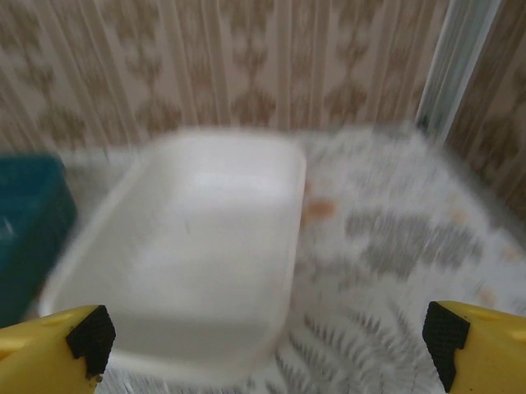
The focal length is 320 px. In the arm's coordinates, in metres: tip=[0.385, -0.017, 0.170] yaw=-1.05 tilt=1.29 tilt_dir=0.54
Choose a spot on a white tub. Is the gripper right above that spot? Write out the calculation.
White tub: pixel (205, 263)
Spot straight below the gripper: below the image
Error right in the image ≈ -0.064 m
Error up in the image ≈ 0.140 m
Image right, in the arm's axes = (cos(yaw), sin(yaw)) = (cos(-1.05), sin(-1.05)) = (0.498, -0.867)
Image up, in the arm's axes = (-sin(yaw), cos(yaw)) = (0.867, 0.498)
Move = error right × image right + error up × image up = -0.064 × (0.498, -0.867) + 0.140 × (0.867, 0.498) = (0.090, 0.125) m
Target = tip + move = (0.385, -0.017) + (0.090, 0.125) = (0.475, 0.108) m
Length of the move = √(0.090² + 0.125²) = 0.154 m
Lined up (within 0.02 m)? 0.154 ≥ 0.02, so no
